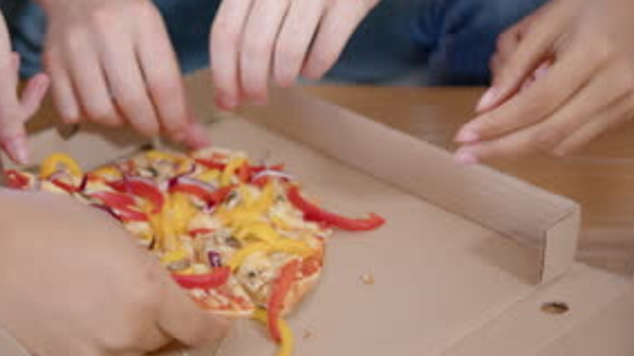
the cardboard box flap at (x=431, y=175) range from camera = 102.5 centimeters
